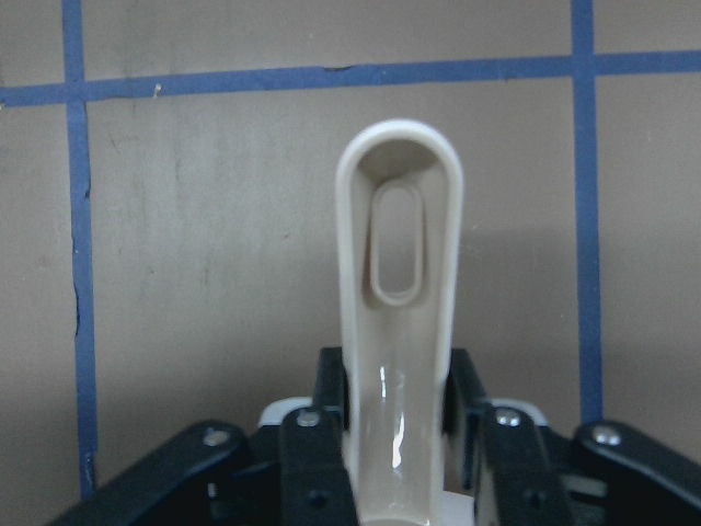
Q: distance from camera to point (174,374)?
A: 239 millimeters from the camera.
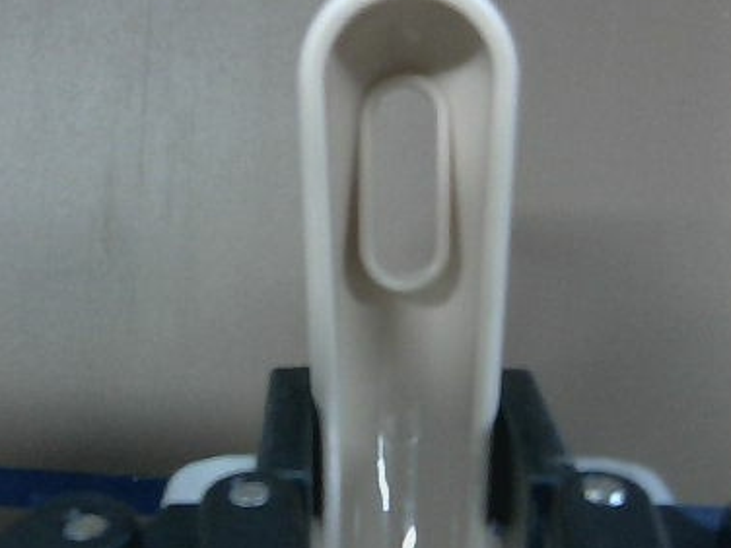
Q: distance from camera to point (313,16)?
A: 235 millimeters from the camera.
